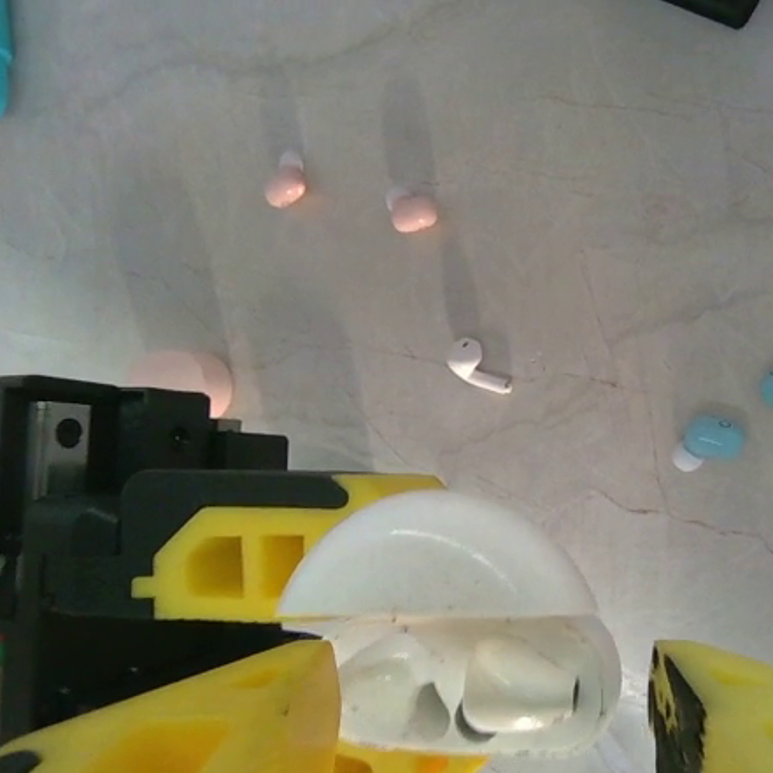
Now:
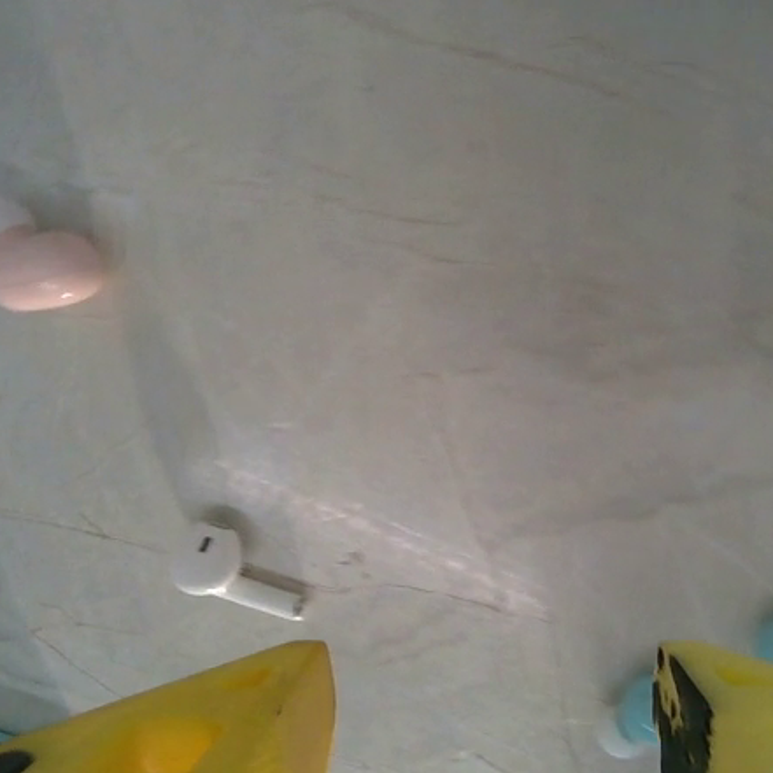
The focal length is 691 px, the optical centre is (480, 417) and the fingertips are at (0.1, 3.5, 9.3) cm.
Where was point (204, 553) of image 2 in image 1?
[462, 350]
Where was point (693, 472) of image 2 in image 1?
[718, 291]
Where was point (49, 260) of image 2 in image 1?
[416, 206]
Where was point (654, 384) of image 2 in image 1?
[693, 244]
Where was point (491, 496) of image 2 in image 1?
[611, 314]
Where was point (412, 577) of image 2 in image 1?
[569, 367]
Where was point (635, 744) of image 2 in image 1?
[698, 457]
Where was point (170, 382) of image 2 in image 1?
[458, 269]
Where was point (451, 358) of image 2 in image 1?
[591, 242]
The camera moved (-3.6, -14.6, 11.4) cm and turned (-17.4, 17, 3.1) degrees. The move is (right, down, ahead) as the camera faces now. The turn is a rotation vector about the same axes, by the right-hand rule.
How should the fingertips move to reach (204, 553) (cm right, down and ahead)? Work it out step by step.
Match in image 1: (462, 350)
Lens distortion: small
With the camera's turn undone = (462, 350) rotated by (17.4, -17, -3.1) degrees = (226, 120)
Parallax in y = 120 - 553 = -433 px
Pixels from centre = 120 - 417 = -297 px
Depth = (focal length · move down - pixels from centre · move ahead) / parallax = (691 · (-14.6) - (-297) · 11.4) / (-433) = (-10088.6 - (-3385.8)) / (-433) = -6702.8 / (-433) = 15.5 cm
Right of the camera = (x - centre x) · depth / focal length = (204 - 480) · 15.5 / 691 = -6.2 cm
Down from the camera = (y - centre y) · depth / focal length = (553 - 417) · 15.5 / 691 = 3.1 cm
Offset = (right, down, depth) - fingertips = (-6.2, 3.1, 15.5) - (0.1, 3.5, 9.3) = (-6.3, -0.4, 6.2) cm
Is that point where the fingertips would close? no
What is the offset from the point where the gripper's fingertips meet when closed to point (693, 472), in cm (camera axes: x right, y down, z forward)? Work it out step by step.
Match in image 1: (718, 291)
Lens distortion: small
With the camera's turn undone = (718, 291) rotated by (17.4, -17, -3.1) degrees = (503, 59)
Parallax in y = 59 - 472 = -413 px
Pixels from centre = 59 - 417 = -358 px
Depth = (focal length · move down - pixels from centre · move ahead) / parallax = (691 · (-14.6) - (-358) · 11.4) / (-413) = (-10088.6 - (-4081.2)) / (-413) = -6007.4 / (-413) = 14.5 cm
Right of the camera = (x - centre x) · depth / focal length = (693 - 480) · 14.5 / 691 = 4.5 cm
Down from the camera = (y - centre y) · depth / focal length = (472 - 417) · 14.5 / 691 = 1.2 cm
Offset = (right, down, depth) - fingertips = (4.5, 1.2, 14.5) - (0.1, 3.5, 9.3) = (4.4, -2.3, 5.2) cm
Is that point where the fingertips would close? no
